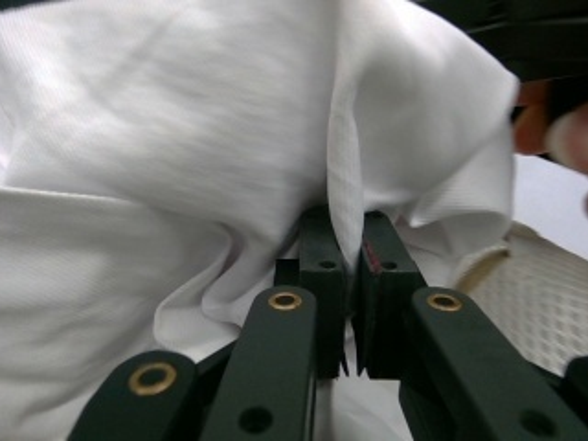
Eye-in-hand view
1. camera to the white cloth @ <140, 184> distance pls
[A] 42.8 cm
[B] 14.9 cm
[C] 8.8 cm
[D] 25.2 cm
C
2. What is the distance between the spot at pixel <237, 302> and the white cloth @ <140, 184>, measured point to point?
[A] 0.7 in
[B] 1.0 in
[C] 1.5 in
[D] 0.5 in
C
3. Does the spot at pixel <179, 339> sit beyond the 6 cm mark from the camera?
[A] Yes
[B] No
A
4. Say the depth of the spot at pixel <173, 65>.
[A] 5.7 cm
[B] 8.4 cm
B
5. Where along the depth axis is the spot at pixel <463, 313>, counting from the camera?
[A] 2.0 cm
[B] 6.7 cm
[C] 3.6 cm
B
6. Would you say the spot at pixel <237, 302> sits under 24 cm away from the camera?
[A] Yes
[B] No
A
